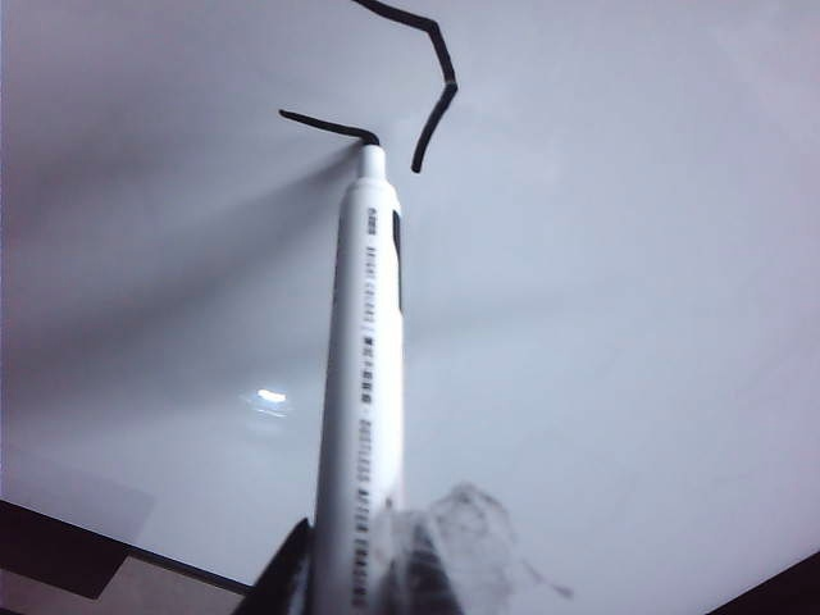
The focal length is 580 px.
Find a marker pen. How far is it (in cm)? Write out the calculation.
Pixel: (361, 386)
Edges: (326, 375), (403, 382)
Apparent size = √((403 − 326)² + (382 − 375)²) = 77 px
True size ≈ 1.5 cm
Distance from the camera = focal length × true size ÷ apparent size = 580 × 1.5 ÷ 77 = 11.3 cm
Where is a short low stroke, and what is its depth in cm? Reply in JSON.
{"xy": [327, 124], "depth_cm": 16.1}
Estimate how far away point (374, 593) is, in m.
0.082
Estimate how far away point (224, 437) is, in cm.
28.2
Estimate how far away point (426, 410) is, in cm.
23.7
